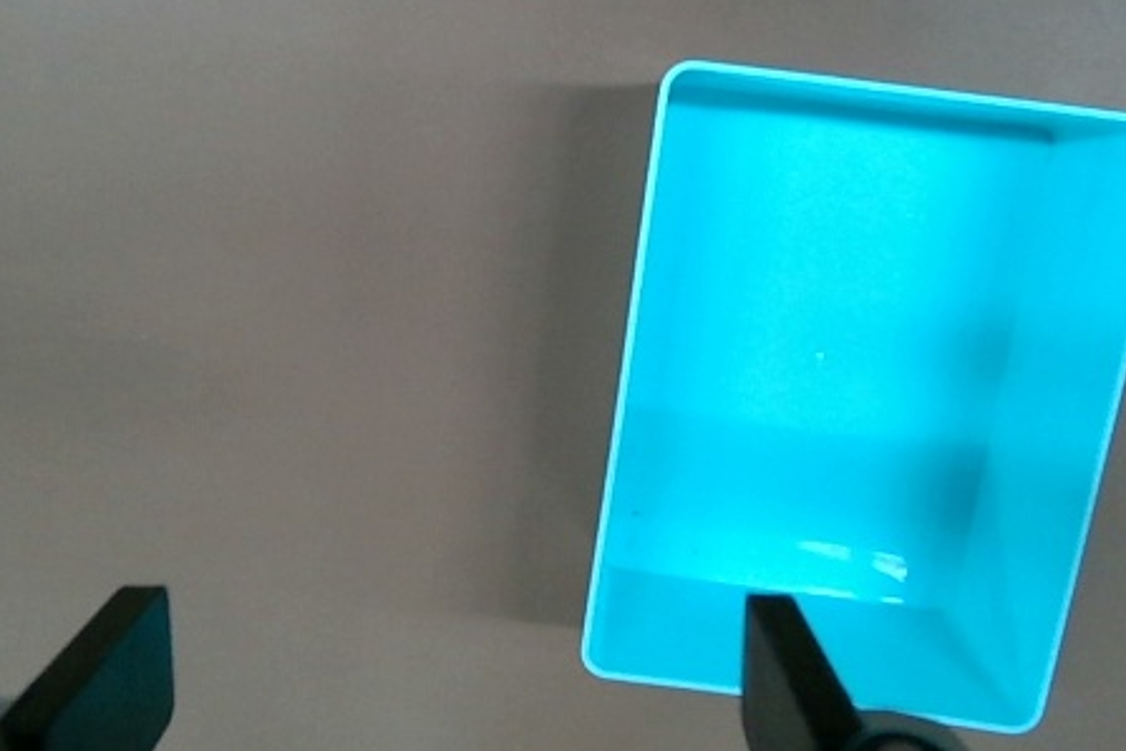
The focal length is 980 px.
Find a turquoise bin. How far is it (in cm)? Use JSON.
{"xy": [890, 288], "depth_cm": 53.7}
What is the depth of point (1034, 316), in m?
0.514
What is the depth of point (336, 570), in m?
0.589
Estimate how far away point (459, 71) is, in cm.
53.5
